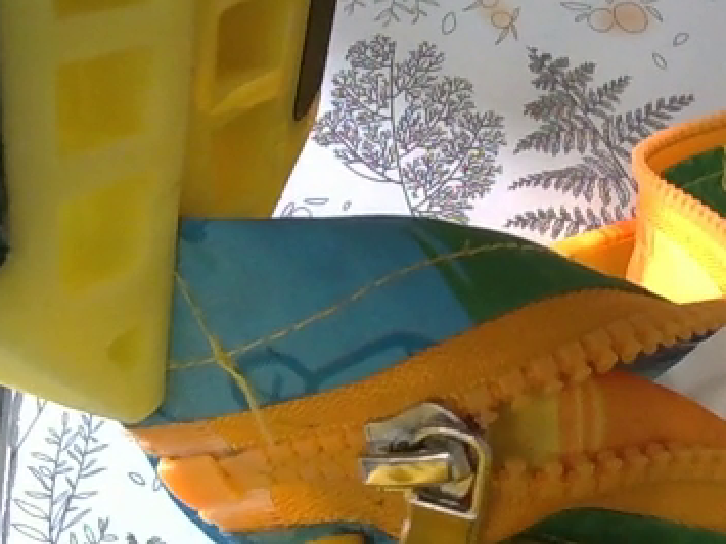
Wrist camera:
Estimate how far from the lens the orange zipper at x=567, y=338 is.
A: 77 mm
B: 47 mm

A

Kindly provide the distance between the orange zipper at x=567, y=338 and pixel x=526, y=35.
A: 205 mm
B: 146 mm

A

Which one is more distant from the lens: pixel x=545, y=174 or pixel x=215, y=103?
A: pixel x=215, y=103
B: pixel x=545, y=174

B

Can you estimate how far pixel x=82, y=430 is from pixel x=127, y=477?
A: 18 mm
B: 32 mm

A

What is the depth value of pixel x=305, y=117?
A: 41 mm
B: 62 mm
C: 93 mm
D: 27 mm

C

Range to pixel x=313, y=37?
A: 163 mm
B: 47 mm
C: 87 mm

C

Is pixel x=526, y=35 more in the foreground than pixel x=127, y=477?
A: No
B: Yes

A

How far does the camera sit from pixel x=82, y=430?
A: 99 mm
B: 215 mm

B

